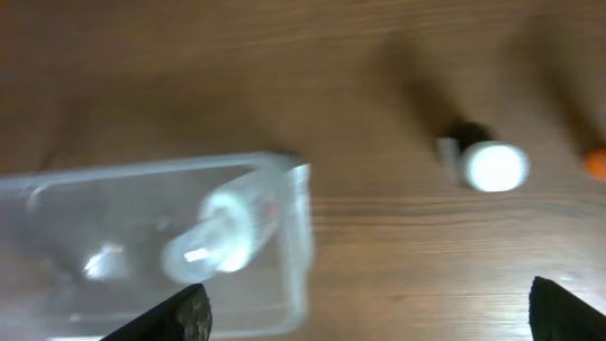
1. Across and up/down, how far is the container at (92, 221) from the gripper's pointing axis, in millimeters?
Go 272 millimeters to the left and 130 millimeters down.
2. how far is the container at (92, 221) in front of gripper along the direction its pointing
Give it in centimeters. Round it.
Roughly 24 centimeters.
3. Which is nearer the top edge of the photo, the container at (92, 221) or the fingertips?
The container at (92, 221) is nearer the top of the photo than the fingertips.
